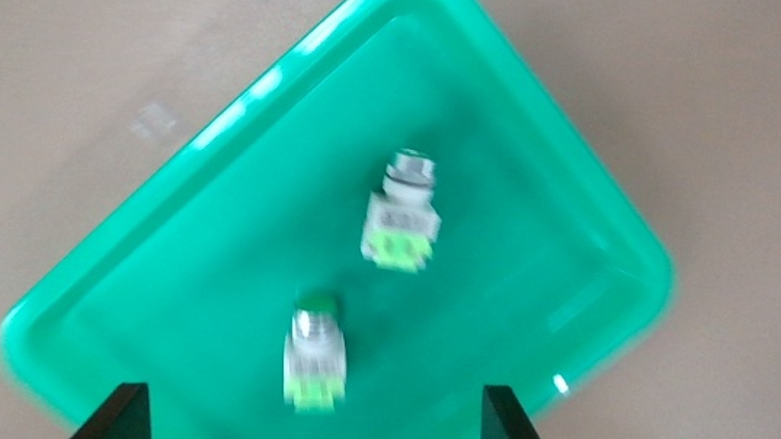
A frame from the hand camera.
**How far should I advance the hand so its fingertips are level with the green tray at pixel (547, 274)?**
About 20.5 cm

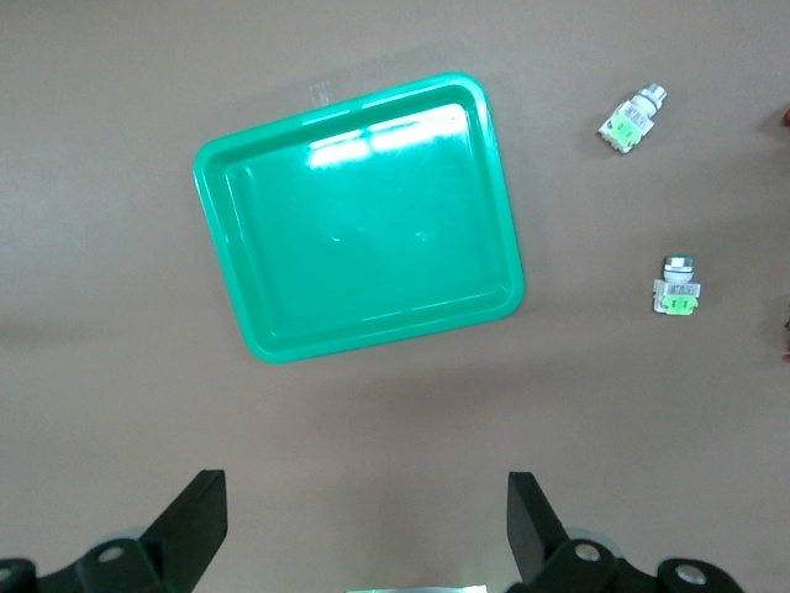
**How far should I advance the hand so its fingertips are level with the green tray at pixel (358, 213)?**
About 40.5 cm

